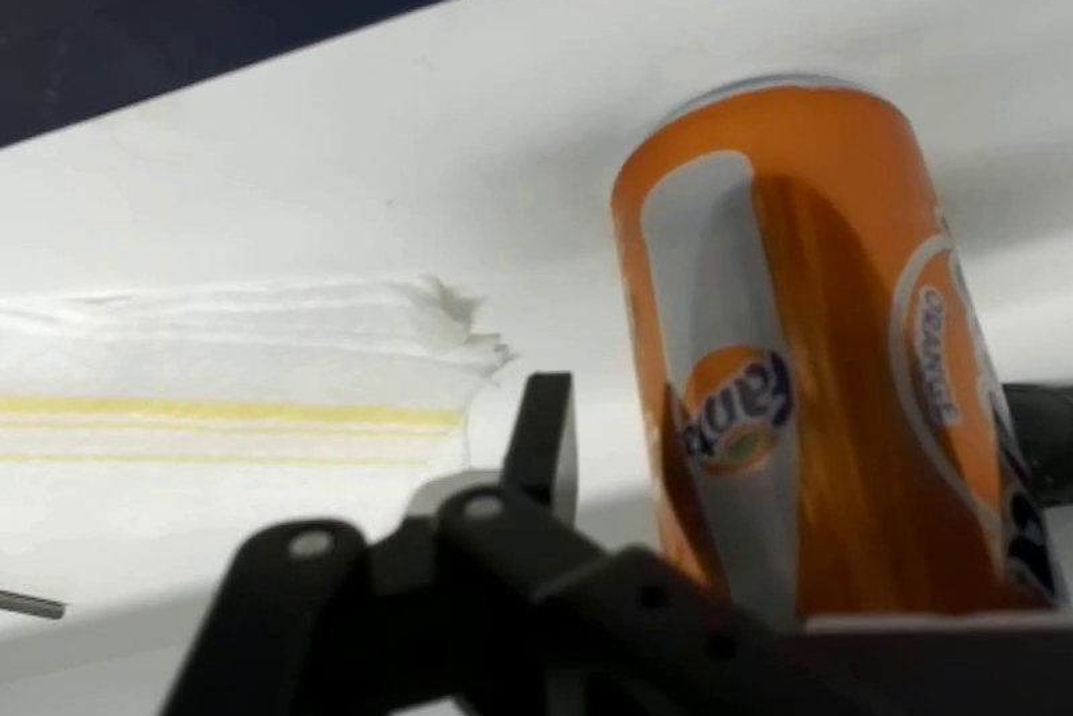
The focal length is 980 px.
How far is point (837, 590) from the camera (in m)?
0.126
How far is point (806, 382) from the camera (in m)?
0.136
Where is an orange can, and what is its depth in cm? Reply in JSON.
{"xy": [844, 504], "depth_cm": 12.9}
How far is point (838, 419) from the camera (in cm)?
13.3
